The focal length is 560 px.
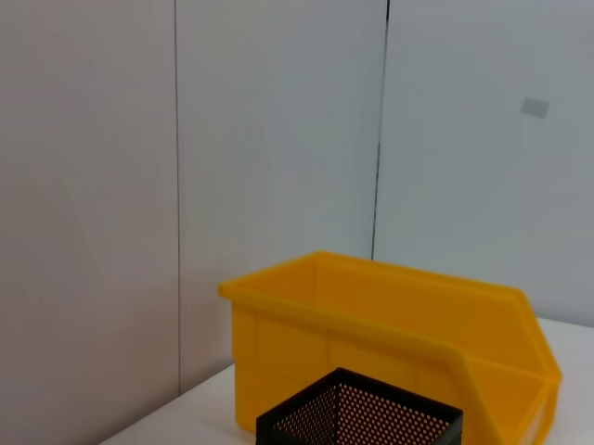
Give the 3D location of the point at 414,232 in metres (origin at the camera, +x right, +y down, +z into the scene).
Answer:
(0.175, 0.010, 0.800)

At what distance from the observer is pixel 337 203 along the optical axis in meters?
0.724

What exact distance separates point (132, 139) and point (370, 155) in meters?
0.426

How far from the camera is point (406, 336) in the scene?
1.091 feet

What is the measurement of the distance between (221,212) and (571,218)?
1.453 feet

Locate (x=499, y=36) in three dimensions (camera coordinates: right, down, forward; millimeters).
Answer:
(259, -234, 707)

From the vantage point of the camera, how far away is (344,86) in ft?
2.296

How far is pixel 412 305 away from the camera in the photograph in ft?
1.535

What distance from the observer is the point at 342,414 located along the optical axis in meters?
0.312

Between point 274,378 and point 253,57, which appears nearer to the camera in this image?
point 274,378

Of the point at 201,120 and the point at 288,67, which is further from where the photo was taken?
the point at 288,67

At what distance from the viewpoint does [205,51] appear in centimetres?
48.6

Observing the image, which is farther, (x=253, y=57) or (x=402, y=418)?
(x=253, y=57)

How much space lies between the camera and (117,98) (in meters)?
0.417

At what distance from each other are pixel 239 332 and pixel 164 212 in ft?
0.405

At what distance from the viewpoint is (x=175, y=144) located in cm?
47.1

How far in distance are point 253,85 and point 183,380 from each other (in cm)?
28.6

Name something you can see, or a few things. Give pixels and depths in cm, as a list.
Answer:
- pale panelled wall (278, 139): 59.6 cm
